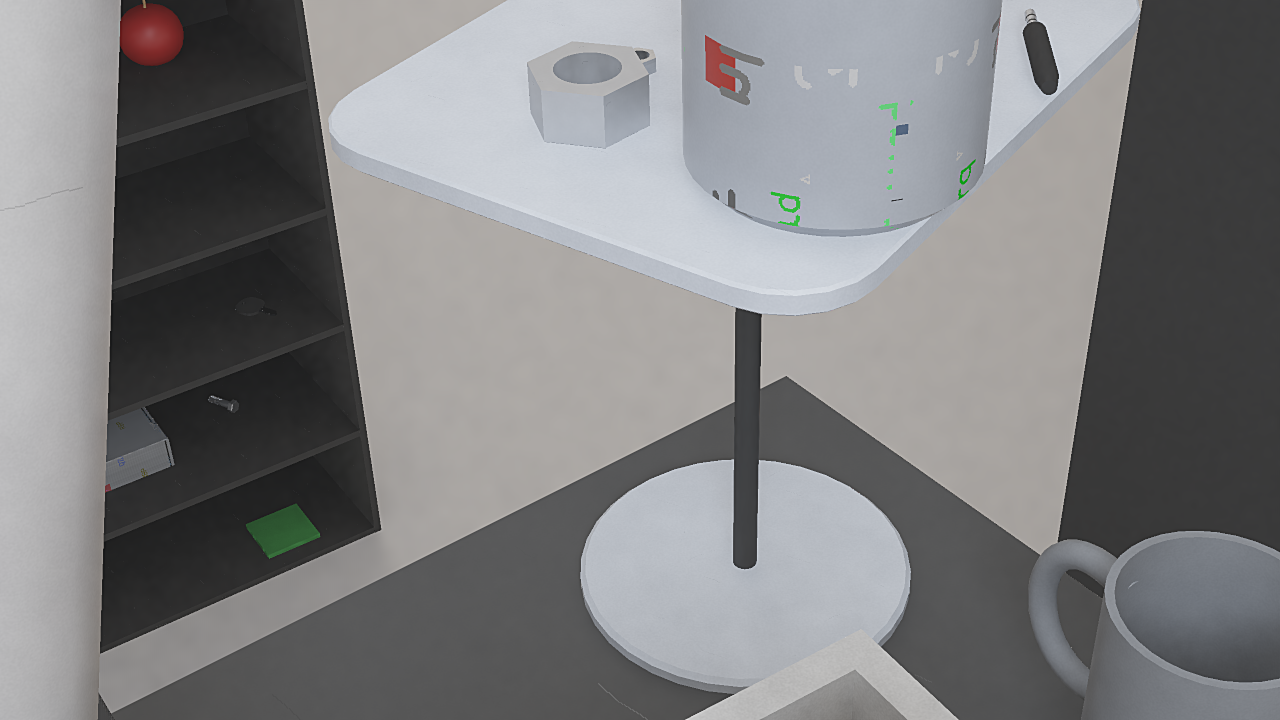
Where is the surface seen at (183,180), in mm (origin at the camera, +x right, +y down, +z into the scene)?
(-458, -180, 1758)

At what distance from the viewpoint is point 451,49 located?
0.56 metres

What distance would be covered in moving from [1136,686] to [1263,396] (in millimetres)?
393

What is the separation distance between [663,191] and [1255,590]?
242 mm

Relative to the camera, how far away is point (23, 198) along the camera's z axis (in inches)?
14.44

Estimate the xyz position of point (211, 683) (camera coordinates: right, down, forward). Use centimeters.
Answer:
(-15.8, 12.0, 64.7)

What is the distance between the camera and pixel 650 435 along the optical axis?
2.08 metres

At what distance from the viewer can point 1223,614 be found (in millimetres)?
579

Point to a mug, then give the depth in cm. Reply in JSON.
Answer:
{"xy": [1179, 618], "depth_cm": 58.5}

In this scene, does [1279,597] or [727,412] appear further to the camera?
[727,412]

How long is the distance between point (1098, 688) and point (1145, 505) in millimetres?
449

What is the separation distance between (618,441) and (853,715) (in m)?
1.59

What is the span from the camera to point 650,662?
64.1 centimetres

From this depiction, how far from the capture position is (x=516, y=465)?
6.712 feet

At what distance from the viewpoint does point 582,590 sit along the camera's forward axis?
677 mm

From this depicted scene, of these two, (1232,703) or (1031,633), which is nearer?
(1232,703)

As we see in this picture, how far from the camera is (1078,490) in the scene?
102.0cm

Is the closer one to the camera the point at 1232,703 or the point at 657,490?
the point at 1232,703
